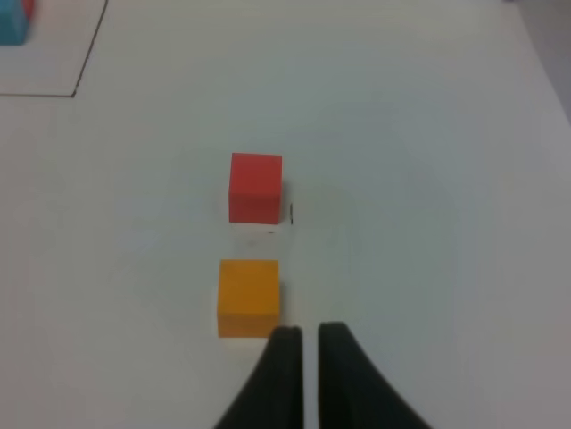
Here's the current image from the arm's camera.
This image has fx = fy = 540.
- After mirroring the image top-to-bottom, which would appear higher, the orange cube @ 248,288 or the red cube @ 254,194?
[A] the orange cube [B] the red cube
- A
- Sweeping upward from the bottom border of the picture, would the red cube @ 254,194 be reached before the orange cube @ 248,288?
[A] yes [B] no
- B
